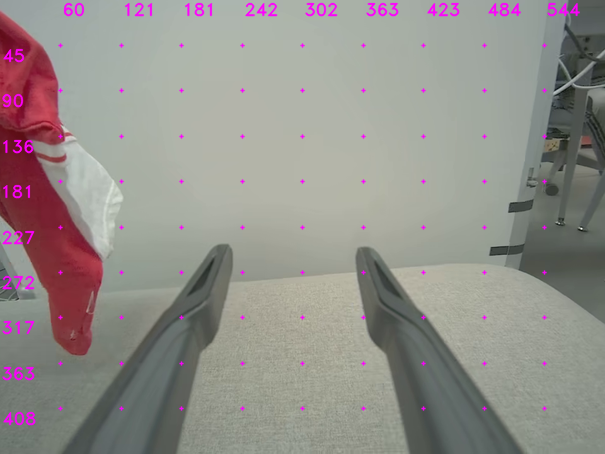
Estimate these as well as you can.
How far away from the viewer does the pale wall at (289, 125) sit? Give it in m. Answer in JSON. {"answer_m": 0.568}
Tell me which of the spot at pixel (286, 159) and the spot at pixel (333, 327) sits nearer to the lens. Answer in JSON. {"answer": "spot at pixel (333, 327)"}
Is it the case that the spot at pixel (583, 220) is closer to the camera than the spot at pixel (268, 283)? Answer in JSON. {"answer": false}
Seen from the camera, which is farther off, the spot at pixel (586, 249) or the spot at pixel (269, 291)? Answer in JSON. {"answer": "spot at pixel (586, 249)"}
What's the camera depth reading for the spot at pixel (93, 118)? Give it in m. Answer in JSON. {"answer_m": 0.573}
